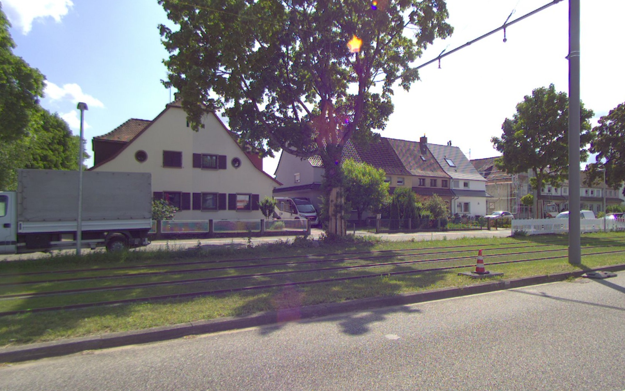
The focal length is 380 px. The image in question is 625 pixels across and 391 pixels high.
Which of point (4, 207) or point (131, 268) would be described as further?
point (4, 207)

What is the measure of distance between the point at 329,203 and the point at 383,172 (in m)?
25.3

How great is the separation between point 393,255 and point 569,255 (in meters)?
5.01

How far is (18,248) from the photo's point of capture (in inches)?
484

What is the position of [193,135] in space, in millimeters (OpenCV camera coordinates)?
(-8561, -4172, 28260)

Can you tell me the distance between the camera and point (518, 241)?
18276 mm

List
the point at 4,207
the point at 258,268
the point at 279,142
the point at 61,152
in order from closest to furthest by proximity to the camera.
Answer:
the point at 258,268, the point at 4,207, the point at 279,142, the point at 61,152

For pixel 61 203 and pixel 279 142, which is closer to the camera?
pixel 61 203

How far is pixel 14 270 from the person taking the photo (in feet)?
31.3

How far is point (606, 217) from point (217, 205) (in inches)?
1175

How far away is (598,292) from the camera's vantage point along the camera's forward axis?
23.1 feet

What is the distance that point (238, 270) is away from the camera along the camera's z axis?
32.0ft

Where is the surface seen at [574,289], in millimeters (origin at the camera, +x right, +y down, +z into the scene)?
(5113, 1760, 7298)

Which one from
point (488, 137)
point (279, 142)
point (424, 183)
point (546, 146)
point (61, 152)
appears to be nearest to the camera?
point (279, 142)

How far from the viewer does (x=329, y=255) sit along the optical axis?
12917mm

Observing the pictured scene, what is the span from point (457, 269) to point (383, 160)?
35854 millimetres

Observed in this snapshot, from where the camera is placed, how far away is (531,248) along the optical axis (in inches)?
575

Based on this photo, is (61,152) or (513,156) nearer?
(513,156)

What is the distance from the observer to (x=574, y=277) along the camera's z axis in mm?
9008

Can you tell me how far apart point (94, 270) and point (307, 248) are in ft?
23.0

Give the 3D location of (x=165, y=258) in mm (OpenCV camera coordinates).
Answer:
(-4461, 1832, 11784)

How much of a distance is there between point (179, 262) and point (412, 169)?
3716cm

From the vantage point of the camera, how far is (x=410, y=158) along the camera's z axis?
46.7 metres
